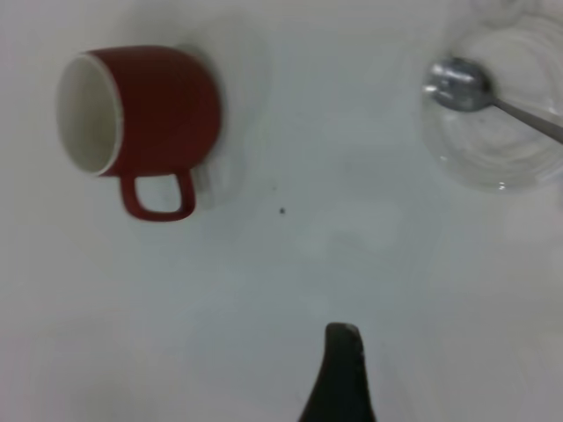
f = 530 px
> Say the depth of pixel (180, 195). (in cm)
40.5 cm
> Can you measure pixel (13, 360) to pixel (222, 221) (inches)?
18.9 in
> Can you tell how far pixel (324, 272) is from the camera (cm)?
35.9 cm
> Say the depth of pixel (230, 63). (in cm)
38.0 cm
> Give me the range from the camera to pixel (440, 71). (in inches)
11.3 in
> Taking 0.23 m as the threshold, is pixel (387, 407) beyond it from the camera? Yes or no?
yes
